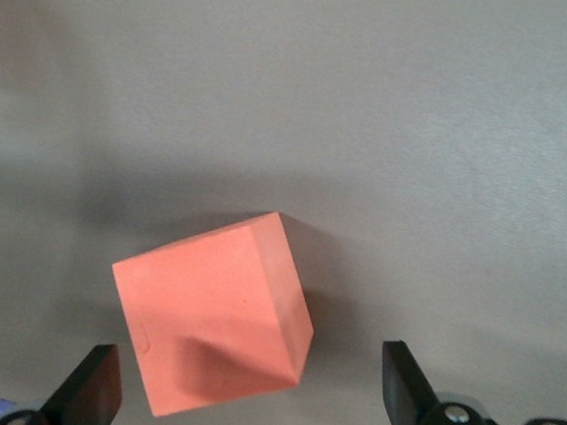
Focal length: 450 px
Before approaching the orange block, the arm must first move 1.4 centimetres to the left and 1.6 centimetres up.
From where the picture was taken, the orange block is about 16.6 centimetres away.
